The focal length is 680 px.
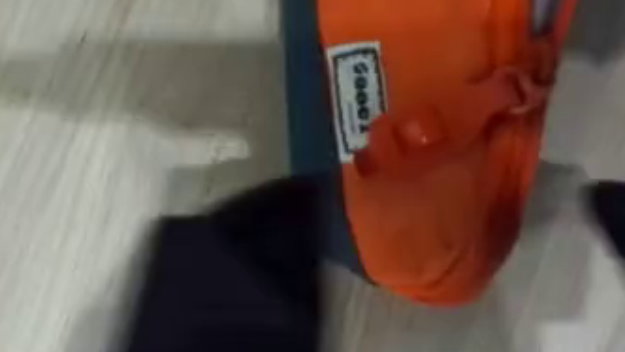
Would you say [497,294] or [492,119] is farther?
[497,294]

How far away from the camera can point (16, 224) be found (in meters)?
0.25

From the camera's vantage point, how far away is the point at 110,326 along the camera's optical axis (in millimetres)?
251

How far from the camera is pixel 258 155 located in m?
0.26

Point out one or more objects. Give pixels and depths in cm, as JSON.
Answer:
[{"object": "bag", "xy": [426, 10], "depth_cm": 19.6}]

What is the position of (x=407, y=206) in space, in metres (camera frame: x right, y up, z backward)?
(0.029, -0.009, -0.211)

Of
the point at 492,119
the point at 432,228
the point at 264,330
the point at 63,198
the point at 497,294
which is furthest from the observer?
the point at 497,294

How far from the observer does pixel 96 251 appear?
251mm

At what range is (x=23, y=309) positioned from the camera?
247mm

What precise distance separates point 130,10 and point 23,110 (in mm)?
53

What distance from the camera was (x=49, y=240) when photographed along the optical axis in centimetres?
24.9

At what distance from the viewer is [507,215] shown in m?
0.20

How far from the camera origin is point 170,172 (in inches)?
10.02

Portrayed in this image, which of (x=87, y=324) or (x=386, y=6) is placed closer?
(x=386, y=6)

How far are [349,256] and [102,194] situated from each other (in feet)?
0.31

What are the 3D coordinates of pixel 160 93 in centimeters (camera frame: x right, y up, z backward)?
(-5.7, 3.1, -25.4)

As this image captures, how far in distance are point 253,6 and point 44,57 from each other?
0.08 metres

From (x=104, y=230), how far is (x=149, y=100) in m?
0.05
